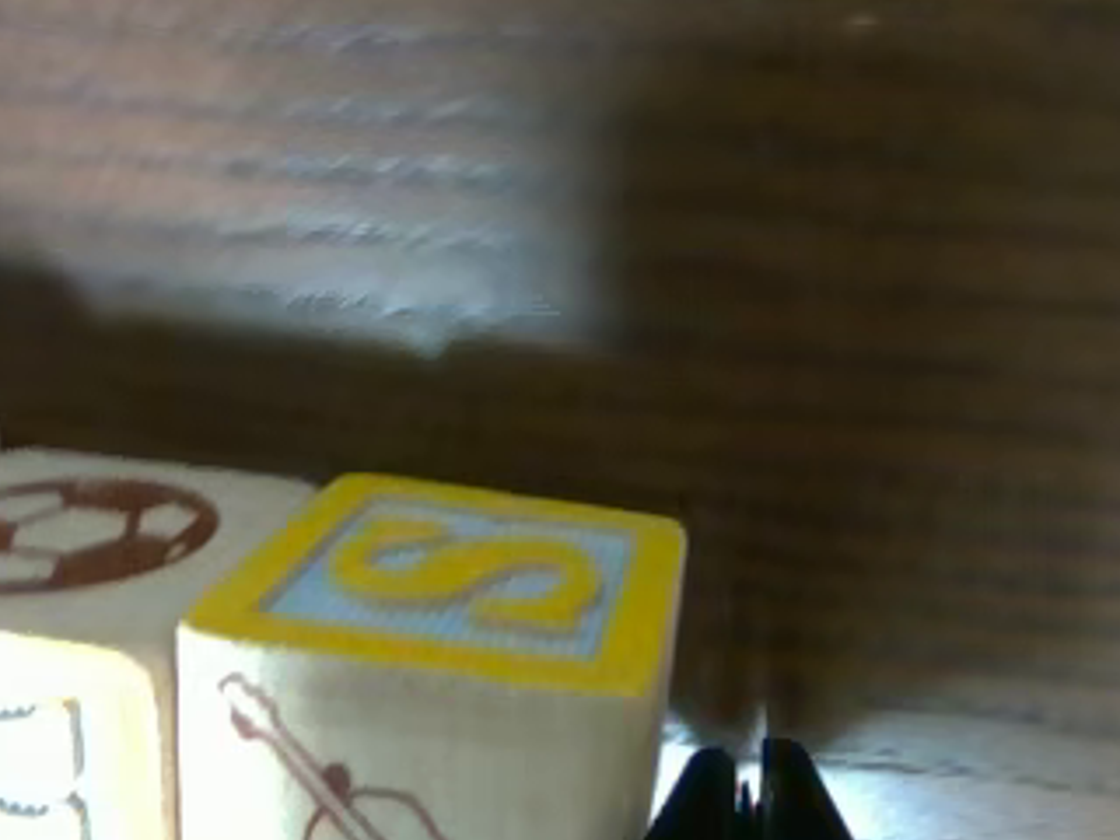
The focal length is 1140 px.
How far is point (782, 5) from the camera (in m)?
0.084
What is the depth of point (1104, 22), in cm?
8.4
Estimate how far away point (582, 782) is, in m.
0.073
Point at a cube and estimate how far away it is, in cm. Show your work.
Location: (428, 652)
Edge pixels: (184, 741), (649, 804)
Apparent span = √((649 − 184)² + (804 − 741)²) = 469 px
Real span ≈ 3.1 cm
Distance = focal length × real span ÷ apparent span = 1140 × 3.1 ÷ 469 = 7.5 cm
